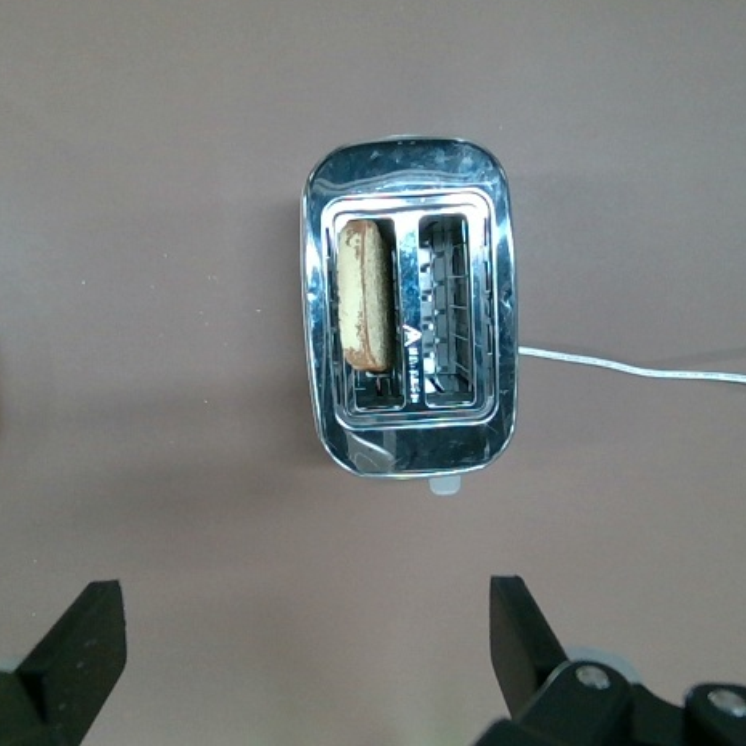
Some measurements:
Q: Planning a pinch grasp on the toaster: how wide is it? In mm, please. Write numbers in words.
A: one hundred fifty-five millimetres
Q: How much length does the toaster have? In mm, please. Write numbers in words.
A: two hundred forty-eight millimetres
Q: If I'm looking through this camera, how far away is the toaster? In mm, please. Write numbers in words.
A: four hundred forty-seven millimetres
